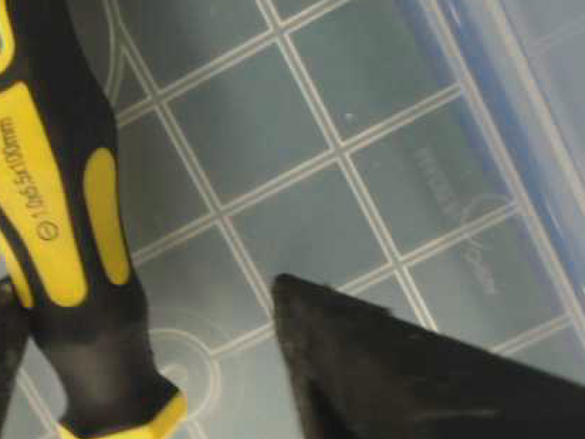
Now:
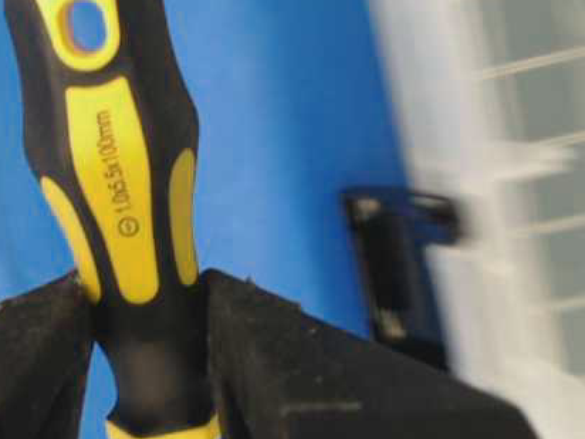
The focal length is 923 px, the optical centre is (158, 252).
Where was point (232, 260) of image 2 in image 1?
out of view
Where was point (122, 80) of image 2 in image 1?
moved
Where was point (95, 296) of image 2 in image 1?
moved
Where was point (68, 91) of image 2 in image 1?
moved
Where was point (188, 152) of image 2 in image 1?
moved
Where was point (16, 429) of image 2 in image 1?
on the gripper
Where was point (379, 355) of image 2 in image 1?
on the gripper
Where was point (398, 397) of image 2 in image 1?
on the gripper
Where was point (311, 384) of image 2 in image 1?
on the gripper
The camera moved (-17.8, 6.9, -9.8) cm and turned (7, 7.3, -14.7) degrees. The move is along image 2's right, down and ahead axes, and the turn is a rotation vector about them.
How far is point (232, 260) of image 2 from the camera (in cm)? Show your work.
Match in image 1: out of view, so can't triangulate
Depth by eye ≈ 26.9 cm
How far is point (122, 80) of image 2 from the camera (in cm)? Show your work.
Match in image 1: it moved, so can't triangulate
Depth by eye ≈ 12.0 cm
